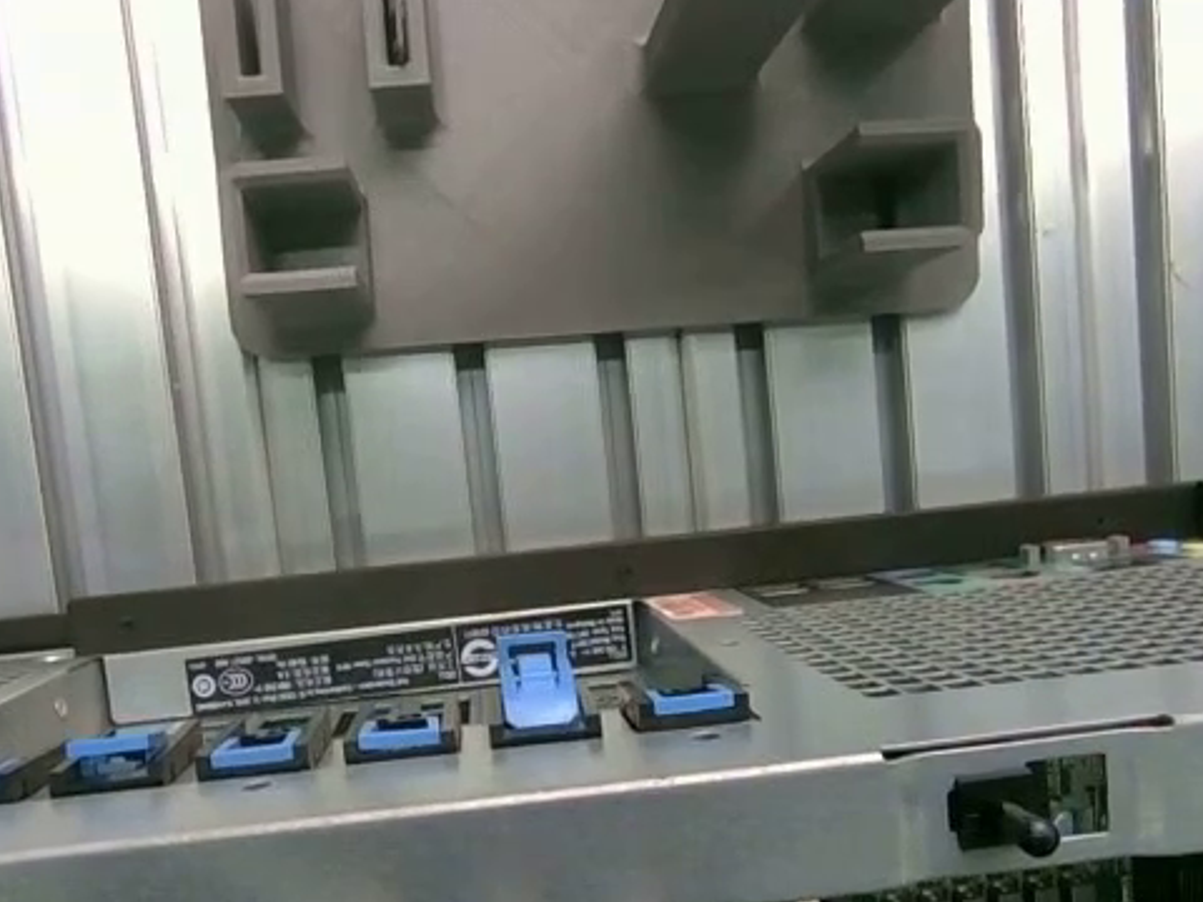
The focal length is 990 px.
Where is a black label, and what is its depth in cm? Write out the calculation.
Location: (447, 655)
Edges: (406, 628), (414, 691)
Apparent size = √((414 - 406)² + (691 - 628)²) = 64 px
Physical size ≈ 1.7 cm
Depth = focal length × physical size / apparent size = 990 × 1.7 / 64 = 26.3 cm
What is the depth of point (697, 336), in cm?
28.0
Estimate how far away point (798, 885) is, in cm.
11.7
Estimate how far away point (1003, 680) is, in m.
0.146
